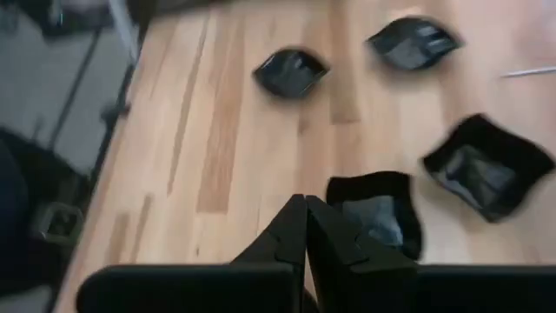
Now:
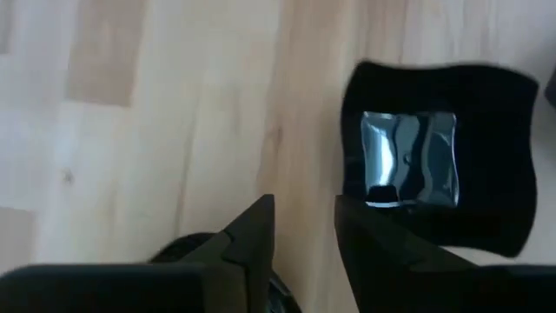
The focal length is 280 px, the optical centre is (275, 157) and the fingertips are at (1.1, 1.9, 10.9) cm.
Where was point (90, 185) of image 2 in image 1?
[208, 254]
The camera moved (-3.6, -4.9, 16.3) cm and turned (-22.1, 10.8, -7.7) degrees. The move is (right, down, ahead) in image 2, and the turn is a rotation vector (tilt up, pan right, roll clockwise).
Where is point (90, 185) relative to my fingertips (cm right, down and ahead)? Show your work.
Match in image 1: (208, 254)
Lens distortion: small
Without the rotation = (208, 254) rotated by (22.1, -10.8, 7.7) degrees = (148, 131)
Disparity in x = 148 − 90 = 58 px
Pixels from centre = 148 − 275 = -127 px
Depth = (focal length × move right − pixels from centre × move ahead) / disparity = (280 × (-3.6) − (-127) × 16.3) / 58 = (-1008 − (-2070.1)) / 58 = 1062.1 / 58 = 18.3 cm
Right of the camera = (x − centre x) × depth / focal length = (90 − 275) × 18.3 / 280 = -12.1 cm
Down from the camera = (y − centre y) × depth / focal length = (185 − 157) × 18.3 / 280 = 1.8 cm
Offset = (right, down, depth) − fingertips = (-12.1, 1.8, 18.3) − (1.1, 1.9, 10.9) = (-13.2, -0.1, 7.4) cm
If I closed now, would that point be between the fingertips? no
